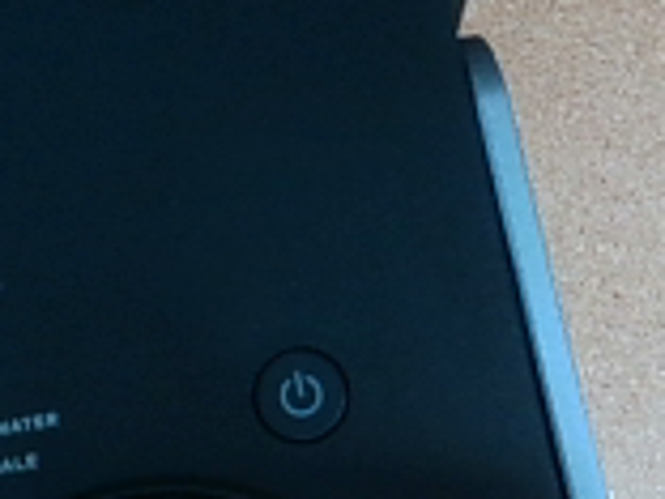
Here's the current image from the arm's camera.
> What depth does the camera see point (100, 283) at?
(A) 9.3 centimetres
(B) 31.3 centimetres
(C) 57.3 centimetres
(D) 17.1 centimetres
D
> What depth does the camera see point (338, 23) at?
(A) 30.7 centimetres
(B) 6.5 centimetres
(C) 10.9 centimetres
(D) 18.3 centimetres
D
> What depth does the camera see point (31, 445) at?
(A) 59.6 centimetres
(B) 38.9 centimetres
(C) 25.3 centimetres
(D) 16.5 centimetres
D
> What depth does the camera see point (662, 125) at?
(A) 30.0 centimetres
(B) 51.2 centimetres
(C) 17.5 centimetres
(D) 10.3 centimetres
B
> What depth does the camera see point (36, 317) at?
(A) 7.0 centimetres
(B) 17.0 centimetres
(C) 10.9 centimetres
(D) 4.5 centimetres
B
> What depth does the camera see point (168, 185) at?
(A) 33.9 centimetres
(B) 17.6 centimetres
B
